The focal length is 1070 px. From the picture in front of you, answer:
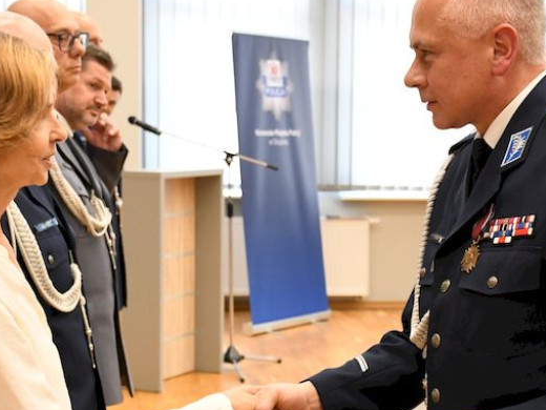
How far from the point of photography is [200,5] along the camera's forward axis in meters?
8.77

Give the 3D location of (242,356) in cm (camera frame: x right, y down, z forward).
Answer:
(-19, 95, 671)

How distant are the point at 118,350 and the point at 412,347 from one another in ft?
5.94

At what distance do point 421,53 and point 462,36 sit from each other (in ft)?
0.27

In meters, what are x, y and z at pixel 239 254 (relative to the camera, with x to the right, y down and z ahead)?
(-0.27, 0.41, 8.80)

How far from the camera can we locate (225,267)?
338 inches

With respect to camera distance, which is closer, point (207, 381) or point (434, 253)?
point (434, 253)

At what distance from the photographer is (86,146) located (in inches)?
164

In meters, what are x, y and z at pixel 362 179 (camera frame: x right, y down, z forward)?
(0.76, -0.22, 9.07)

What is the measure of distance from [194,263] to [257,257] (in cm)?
75

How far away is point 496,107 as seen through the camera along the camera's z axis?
1.63 meters

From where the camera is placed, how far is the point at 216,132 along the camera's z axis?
29.0ft

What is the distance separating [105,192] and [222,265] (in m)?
3.23

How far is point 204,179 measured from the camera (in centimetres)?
665

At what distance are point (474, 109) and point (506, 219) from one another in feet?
0.71

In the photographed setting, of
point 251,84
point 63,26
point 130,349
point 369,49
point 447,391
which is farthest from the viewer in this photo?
point 369,49

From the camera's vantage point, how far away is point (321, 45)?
898 centimetres

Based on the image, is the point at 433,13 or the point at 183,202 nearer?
the point at 433,13

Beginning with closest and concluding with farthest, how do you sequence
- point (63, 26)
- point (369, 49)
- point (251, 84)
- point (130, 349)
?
point (63, 26), point (130, 349), point (251, 84), point (369, 49)

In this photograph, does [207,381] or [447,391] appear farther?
[207,381]

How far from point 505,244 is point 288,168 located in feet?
20.1

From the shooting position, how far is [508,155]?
5.12ft

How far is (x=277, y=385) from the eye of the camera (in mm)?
1902
